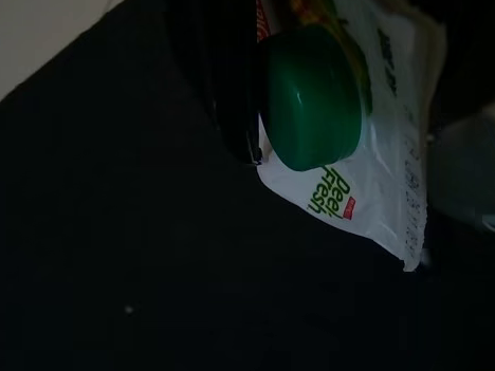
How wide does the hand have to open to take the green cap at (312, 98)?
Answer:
0.021 m
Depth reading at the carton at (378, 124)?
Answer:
0.078 m
